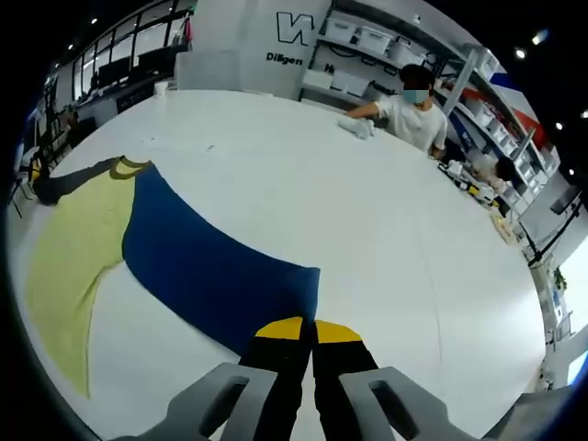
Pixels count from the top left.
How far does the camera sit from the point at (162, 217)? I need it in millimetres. 234 millimetres
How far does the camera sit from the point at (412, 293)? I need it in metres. 0.265 metres
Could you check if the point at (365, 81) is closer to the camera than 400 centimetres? yes
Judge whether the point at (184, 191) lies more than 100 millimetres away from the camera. yes
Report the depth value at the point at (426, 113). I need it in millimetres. 883 millimetres
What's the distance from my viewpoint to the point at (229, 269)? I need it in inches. 8.3 inches
